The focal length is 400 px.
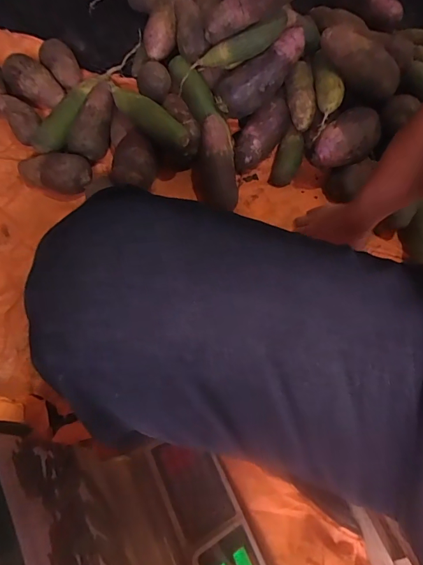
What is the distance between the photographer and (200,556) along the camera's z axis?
471 mm

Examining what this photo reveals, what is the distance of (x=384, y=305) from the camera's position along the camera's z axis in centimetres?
26.1

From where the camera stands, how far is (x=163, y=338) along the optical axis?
21.1cm

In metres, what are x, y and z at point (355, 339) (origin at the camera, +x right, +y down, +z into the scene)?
(0.090, 0.035, 0.249)

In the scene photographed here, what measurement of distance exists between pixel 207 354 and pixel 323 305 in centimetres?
7.7

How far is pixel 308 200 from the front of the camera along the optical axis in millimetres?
752

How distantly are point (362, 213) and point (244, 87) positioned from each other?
1.195 ft

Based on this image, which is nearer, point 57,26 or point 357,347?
point 357,347

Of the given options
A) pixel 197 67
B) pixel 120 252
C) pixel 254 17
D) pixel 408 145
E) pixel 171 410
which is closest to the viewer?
pixel 120 252

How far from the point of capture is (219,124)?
2.319ft

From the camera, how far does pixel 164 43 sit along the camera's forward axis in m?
0.782

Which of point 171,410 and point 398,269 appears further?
point 398,269

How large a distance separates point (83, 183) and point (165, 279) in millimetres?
572

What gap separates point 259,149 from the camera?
743 millimetres

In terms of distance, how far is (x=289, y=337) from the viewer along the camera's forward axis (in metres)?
0.231

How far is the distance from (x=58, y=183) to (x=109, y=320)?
1.873ft

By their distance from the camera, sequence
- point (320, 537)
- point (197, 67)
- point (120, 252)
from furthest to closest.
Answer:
point (197, 67) → point (320, 537) → point (120, 252)

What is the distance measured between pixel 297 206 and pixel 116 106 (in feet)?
1.275

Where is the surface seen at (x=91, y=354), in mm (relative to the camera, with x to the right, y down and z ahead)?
(-64, 38, 217)

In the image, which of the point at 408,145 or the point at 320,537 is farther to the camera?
the point at 320,537

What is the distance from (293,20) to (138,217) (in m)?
0.705

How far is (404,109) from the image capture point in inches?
27.08

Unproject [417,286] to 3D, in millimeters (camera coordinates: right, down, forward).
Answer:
(152, 3, 290)
